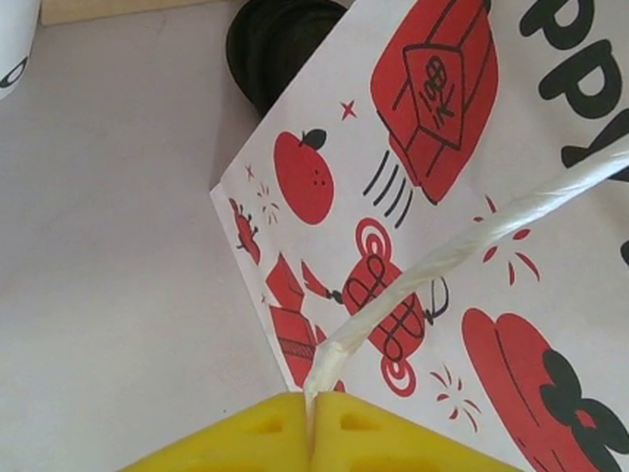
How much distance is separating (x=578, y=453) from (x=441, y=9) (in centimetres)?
12.6

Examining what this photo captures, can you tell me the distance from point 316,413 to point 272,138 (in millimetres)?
172

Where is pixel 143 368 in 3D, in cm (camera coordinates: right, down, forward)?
(-8.4, 6.4, 28.3)

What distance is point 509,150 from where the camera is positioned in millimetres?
143

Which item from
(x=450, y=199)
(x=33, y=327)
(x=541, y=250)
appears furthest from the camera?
(x=33, y=327)

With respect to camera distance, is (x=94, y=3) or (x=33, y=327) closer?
(x=33, y=327)

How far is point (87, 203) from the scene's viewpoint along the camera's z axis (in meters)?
0.289

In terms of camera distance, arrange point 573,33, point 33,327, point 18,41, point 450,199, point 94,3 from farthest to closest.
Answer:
point 94,3 > point 33,327 > point 18,41 > point 450,199 > point 573,33

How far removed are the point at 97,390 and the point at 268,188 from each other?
0.410 feet

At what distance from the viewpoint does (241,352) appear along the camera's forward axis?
0.306m

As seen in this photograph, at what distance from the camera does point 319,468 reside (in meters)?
0.069

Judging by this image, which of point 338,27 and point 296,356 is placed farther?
point 296,356

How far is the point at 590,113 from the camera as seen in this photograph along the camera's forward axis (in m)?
0.121

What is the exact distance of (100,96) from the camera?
0.304 m

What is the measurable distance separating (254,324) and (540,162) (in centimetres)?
20.6

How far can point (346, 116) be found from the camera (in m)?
0.194

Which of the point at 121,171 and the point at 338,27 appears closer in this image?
the point at 338,27

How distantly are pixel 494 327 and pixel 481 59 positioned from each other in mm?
76

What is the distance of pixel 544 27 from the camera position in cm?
12.4

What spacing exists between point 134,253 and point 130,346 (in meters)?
0.046

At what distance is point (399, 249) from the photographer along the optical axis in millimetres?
193

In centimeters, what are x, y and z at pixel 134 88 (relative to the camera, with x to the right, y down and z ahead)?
(-9.9, -8.1, 31.3)

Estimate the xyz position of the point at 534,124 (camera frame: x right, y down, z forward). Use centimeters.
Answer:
(5.1, -2.6, 13.4)
